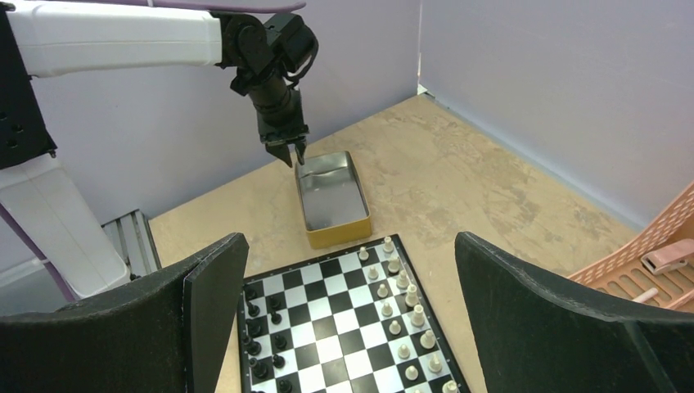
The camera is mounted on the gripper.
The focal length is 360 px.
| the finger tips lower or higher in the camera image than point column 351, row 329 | higher |
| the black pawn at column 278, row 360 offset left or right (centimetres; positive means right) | -10.0 |
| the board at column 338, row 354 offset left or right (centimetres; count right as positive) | -1.9 |
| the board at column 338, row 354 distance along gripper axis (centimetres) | 5.9 |
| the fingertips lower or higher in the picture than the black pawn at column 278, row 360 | higher |
